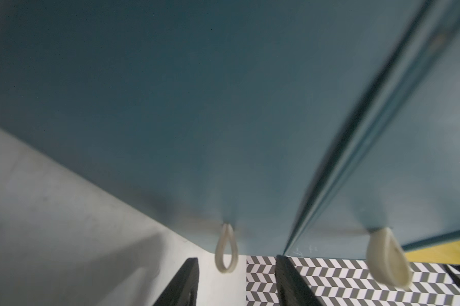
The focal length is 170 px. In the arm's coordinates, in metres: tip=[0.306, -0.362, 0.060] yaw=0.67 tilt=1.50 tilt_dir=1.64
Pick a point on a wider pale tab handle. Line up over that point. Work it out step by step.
Wider pale tab handle: at (387, 260)
Going straight down, the gripper lands at: (221, 253)
Error right in the picture ≈ -0.007 m (measured parallel to the ground, though from here the point appears right of the landing spot)
Error up in the picture ≈ -0.003 m
Picture right, in the arm's axes = (cos(yaw), sin(yaw)) = (cos(0.67), sin(0.67)) = (0.784, 0.621)
Picture up, in the arm's axes = (-sin(yaw), cos(yaw)) = (-0.621, 0.784)
Move = error right × picture right + error up × picture up = -0.007 × (0.784, 0.621) + (-0.003) × (-0.621, 0.784) = (-0.004, -0.007) m
Target = tip + move = (0.306, -0.362) + (-0.004, -0.007) = (0.302, -0.369) m
Length of the move = √((-0.004)² + (-0.007)²) = 0.008 m
Lined up before moving (within 0.02 m)? 0.008 < 0.02, so yes
